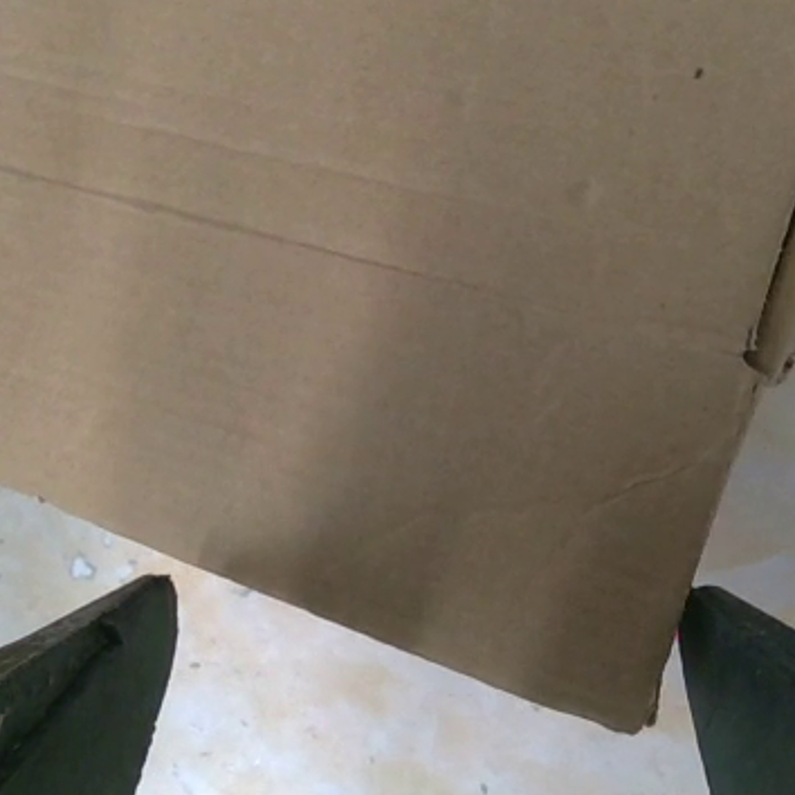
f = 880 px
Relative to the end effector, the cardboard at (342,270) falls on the left.
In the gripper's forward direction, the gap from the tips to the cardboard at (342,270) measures 0.04 m.
